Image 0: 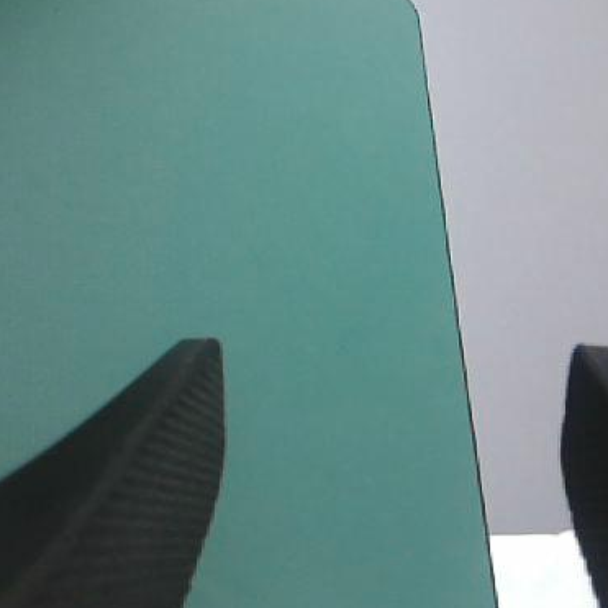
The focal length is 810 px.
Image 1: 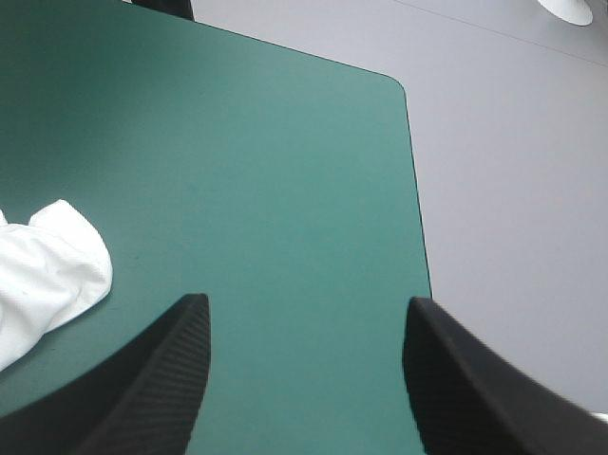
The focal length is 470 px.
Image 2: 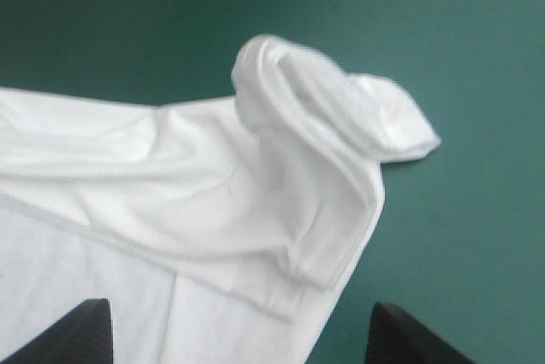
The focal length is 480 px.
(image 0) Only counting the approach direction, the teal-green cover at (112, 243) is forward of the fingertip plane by 14.3 inches.
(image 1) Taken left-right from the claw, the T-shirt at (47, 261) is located 9.2 inches left.
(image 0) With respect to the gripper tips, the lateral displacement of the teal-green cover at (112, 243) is 6.9 inches left.
